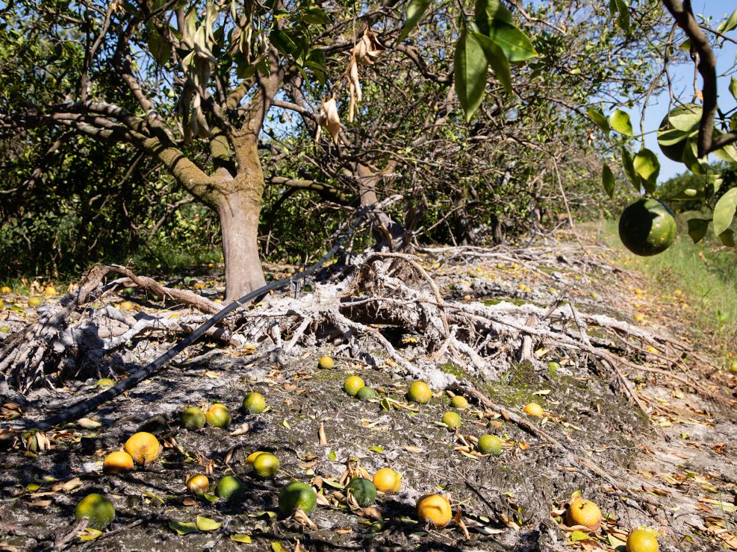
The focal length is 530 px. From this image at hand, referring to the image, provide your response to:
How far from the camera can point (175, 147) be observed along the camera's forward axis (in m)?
4.76

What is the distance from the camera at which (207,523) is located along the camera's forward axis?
192 cm

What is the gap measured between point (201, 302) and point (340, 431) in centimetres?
171

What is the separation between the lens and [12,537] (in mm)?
1764

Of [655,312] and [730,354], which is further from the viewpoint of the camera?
[655,312]

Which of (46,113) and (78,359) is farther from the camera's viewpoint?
(46,113)

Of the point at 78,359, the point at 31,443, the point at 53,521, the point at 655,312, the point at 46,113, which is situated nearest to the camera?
the point at 53,521

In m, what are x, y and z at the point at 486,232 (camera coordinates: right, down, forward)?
(2.43, -0.90, 10.86)

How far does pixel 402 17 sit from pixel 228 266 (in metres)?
3.33

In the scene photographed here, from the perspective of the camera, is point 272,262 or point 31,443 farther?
point 272,262

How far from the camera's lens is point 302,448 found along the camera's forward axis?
261 cm

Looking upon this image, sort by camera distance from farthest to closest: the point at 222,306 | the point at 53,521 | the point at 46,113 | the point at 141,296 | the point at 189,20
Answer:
the point at 141,296 > the point at 46,113 > the point at 222,306 > the point at 53,521 > the point at 189,20

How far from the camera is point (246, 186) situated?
453 cm

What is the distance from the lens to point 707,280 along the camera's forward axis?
381 inches

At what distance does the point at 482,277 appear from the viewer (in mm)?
6840

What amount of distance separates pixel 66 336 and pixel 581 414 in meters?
3.34

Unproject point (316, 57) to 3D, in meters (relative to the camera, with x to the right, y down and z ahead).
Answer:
(-0.15, -0.64, 1.54)

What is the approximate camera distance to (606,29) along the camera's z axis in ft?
23.8

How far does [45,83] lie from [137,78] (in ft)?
2.99

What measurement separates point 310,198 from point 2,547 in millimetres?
5587

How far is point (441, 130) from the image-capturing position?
20.1ft

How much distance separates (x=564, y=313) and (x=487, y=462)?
204 cm

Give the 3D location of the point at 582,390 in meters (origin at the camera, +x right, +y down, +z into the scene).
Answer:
(1.57, 0.84, 3.87)
